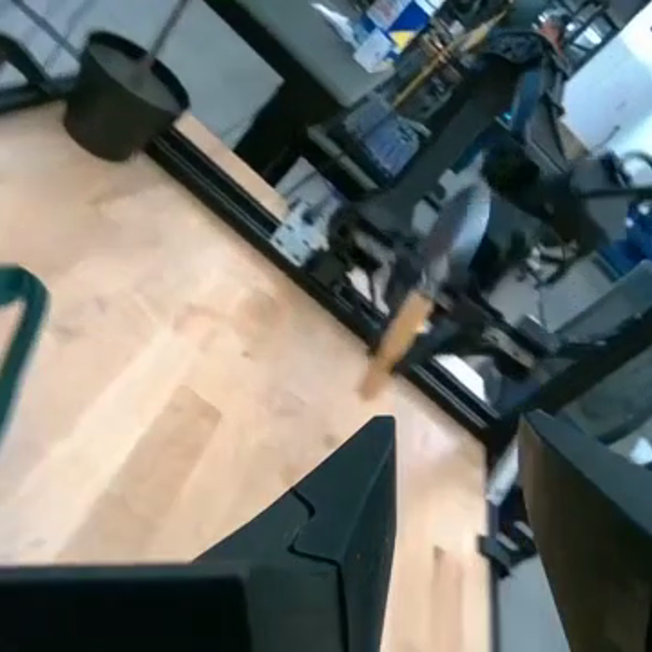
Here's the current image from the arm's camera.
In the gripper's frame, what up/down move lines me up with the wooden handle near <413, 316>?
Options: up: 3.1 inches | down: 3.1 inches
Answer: down: 3.1 inches
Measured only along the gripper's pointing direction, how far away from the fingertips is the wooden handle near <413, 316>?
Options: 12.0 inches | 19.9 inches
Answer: 12.0 inches
